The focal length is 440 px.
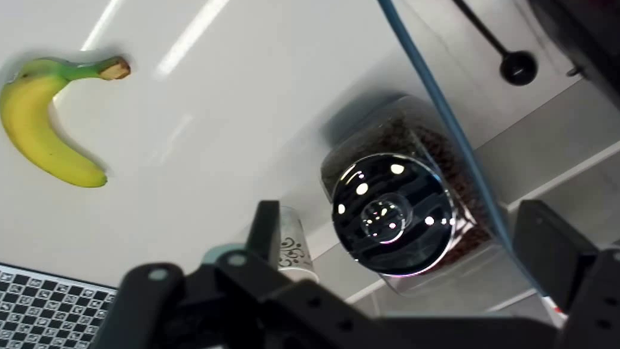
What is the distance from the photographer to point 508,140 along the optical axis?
1.926 ft

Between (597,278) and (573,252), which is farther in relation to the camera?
(573,252)

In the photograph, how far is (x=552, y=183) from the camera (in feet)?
1.75

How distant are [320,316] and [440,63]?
0.46 m

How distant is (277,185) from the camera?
0.62 meters

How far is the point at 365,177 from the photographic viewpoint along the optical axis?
44.2 centimetres

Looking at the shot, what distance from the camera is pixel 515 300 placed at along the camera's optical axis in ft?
1.71

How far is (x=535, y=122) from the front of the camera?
0.57 m

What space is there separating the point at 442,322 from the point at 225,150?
19.03 inches

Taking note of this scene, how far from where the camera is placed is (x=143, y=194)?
0.59 m

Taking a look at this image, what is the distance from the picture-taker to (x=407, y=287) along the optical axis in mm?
480

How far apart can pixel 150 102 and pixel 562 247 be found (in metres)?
0.45

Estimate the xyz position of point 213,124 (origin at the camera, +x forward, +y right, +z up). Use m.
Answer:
(0.520, -0.114, 0.060)

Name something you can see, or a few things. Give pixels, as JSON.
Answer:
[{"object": "glass container", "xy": [367, 137]}]

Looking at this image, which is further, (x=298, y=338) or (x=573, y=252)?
(x=573, y=252)

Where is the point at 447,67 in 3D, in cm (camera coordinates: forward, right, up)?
(50.3, 15.9, 12.3)

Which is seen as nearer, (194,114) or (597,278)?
(597,278)

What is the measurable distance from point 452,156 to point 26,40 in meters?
0.44
